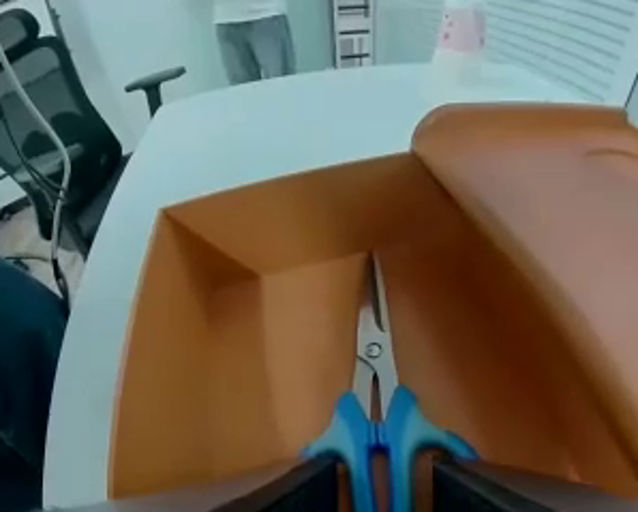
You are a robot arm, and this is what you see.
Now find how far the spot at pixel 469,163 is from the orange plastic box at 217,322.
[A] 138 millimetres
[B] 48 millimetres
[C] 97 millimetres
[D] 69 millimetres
[A]

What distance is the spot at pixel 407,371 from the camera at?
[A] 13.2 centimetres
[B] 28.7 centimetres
[A]

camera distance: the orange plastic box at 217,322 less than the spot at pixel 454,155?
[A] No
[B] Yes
[A]

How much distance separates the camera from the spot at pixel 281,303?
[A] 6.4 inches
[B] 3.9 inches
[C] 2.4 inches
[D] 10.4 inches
[A]

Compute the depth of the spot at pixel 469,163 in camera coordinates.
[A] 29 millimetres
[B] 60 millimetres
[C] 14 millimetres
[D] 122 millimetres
[D]

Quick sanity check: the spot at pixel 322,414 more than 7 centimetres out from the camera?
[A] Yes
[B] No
[A]

